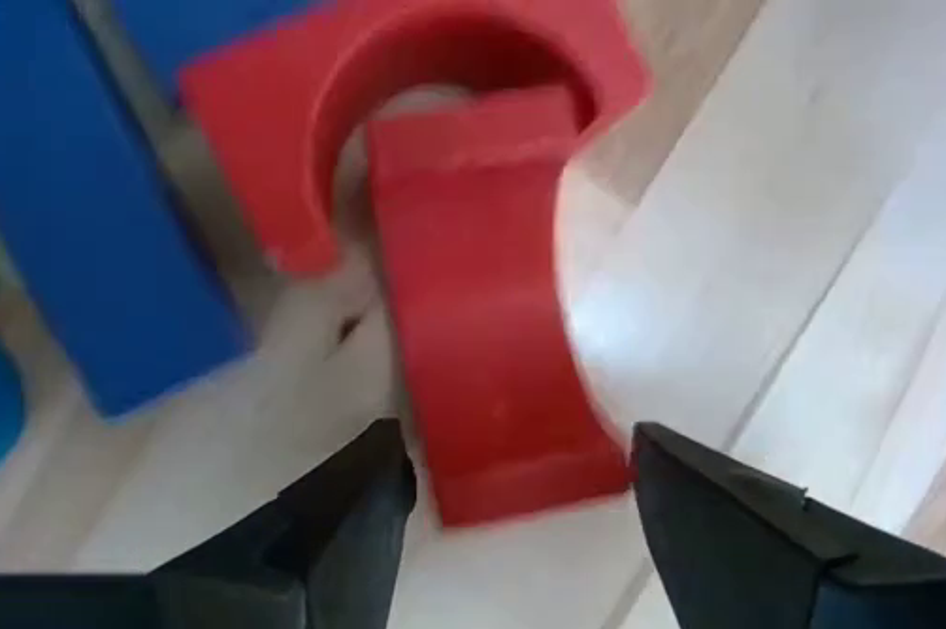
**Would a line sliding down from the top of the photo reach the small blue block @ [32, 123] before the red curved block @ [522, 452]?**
yes

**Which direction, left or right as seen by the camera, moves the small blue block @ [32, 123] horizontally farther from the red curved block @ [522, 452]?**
left

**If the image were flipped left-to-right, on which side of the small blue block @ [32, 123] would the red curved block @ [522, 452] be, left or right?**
left

